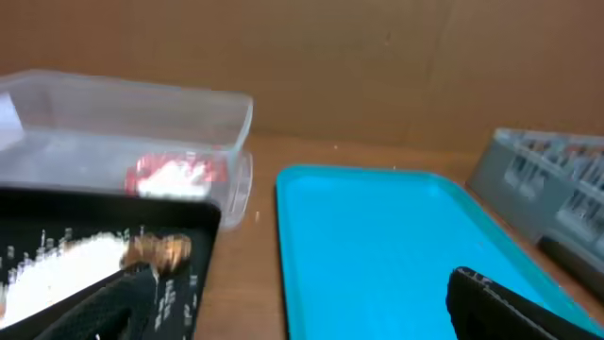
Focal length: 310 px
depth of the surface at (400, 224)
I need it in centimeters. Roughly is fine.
Roughly 42 centimeters from the viewpoint.
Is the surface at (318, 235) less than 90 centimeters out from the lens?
Yes
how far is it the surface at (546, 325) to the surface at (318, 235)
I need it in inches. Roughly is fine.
It comes to 13 inches.
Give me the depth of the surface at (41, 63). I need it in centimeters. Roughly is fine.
Looks like 53 centimeters.
